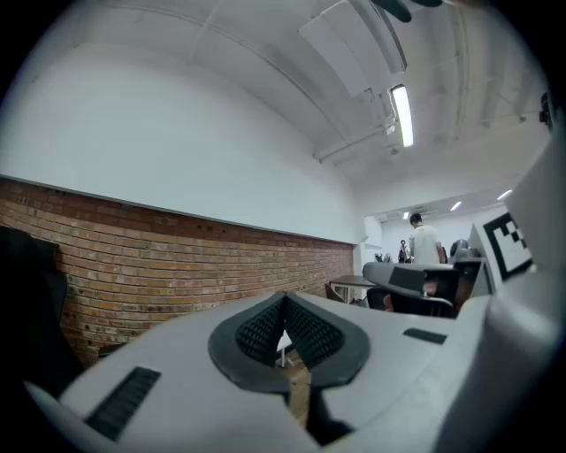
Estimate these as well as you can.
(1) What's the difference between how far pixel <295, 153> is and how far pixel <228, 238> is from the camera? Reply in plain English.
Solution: Behind pixel <228, 238>, at a greater camera distance, sits pixel <295, 153>, by 66.0cm.
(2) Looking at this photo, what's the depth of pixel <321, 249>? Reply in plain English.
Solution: The distance from the camera to pixel <321, 249> is 201.4cm.
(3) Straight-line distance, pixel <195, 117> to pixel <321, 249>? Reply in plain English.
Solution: The direct distance between pixel <195, 117> and pixel <321, 249> works out to 220.4cm.
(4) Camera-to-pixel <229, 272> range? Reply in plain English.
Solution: Pixel <229, 272> has a depth from the camera of 100.7cm.
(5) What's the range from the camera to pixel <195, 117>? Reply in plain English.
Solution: By my estimate, pixel <195, 117> is 80.4cm from the camera.
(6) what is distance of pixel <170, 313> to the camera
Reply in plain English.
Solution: In this image, the depth of pixel <170, 313> is roughly 64.6cm.
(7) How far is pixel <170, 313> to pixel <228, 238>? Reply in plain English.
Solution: The distance separating pixel <170, 313> and pixel <228, 238> is roughly 70.9cm.
